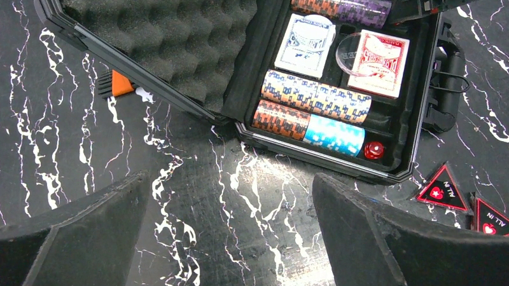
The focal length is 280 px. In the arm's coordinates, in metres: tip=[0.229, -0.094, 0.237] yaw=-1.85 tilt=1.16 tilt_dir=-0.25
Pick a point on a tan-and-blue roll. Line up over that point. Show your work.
Tan-and-blue roll: pixel (333, 102)
Where the gripper would land: (243, 205)
Gap right in the image ≈ 0.116 m
Gap up in the image ≈ 0.123 m
Image right, in the arm's axes = (cos(yaw), sin(yaw)) = (cos(-1.85), sin(-1.85)) = (-0.276, -0.961)
Image up, in the arm's axes = (-sin(yaw), cos(yaw)) = (0.961, -0.276)
Move = gap right × image right + gap up × image up = 0.116 × (-0.276, -0.961) + 0.123 × (0.961, -0.276) = (0.086, -0.145) m
New position = tip + move = (0.229, -0.094) + (0.086, -0.145) = (0.315, -0.239) m
Distance to move = √(0.086² + (-0.145)²) = 0.169 m
Lined up already (within 0.02 m)? 0.169 ≥ 0.02, so no
